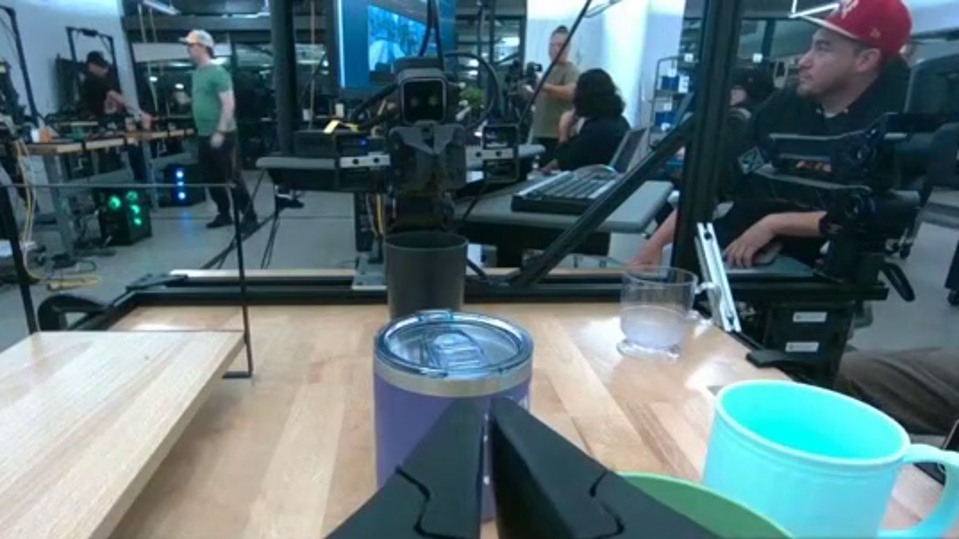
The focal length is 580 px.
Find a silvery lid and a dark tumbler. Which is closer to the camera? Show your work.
Silvery lid: at (440, 345), depth ≈ 36.3 cm
Dark tumbler: at (424, 252), depth ≈ 48.0 cm
Depths: 36.3 < 48.0
Answer: silvery lid
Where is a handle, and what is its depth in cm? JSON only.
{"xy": [940, 520], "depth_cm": 29.7}
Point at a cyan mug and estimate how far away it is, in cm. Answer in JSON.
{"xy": [822, 475], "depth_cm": 26.4}
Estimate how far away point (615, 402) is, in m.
0.504
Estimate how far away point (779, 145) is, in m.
0.923
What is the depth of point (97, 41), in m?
4.382
